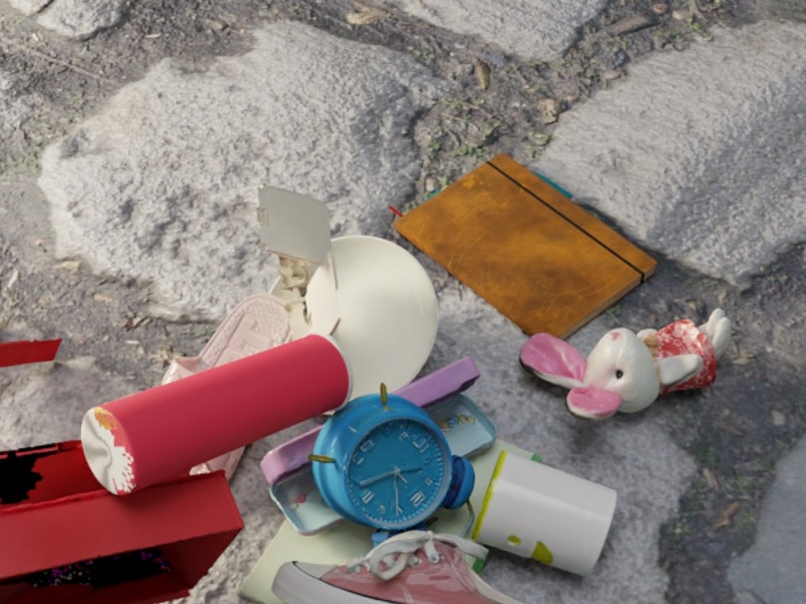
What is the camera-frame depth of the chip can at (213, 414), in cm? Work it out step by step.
Edge pixels: (85, 459), (348, 372)
Actual size across the view ≈ 21.6 cm
Apparent size = √((348 − 85)² + (459 − 372)²) = 277 px
Focal length ≈ 1220 px
Distance from the camera = focal length × actual size ÷ apparent size = 1220 × 21.6 ÷ 277 = 95.1 cm
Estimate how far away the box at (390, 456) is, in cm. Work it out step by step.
Edge pixels: (275, 503), (491, 422)
Actual size across the view ≈ 20.9 cm
Apparent size = √((491 − 275)² + (503 − 422)²) = 231 px
Distance from the camera = focal length × actual size ÷ apparent size = 1220 × 20.9 ÷ 231 = 110.4 cm
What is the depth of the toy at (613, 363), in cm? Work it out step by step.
Edge pixels: (521, 362), (731, 332)
Actual size across the view ≈ 20.1 cm
Apparent size = √((731 − 521)² + (362 − 332)²) = 212 px
Distance from the camera = focal length × actual size ÷ apparent size = 1220 × 20.1 ÷ 212 = 115.7 cm
